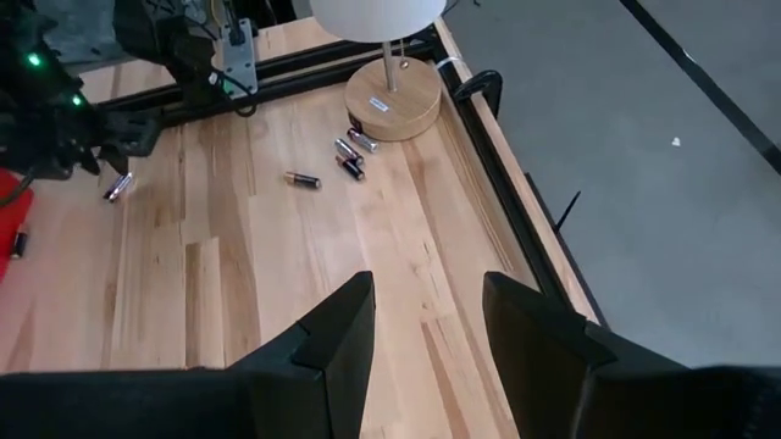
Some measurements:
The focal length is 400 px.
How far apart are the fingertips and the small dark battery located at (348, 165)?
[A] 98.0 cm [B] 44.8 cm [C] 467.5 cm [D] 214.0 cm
[B] 44.8 cm
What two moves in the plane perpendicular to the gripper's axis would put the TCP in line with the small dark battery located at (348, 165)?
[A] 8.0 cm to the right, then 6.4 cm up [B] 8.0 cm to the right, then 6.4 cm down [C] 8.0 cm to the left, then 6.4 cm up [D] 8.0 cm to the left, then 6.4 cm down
[D] 8.0 cm to the left, then 6.4 cm down
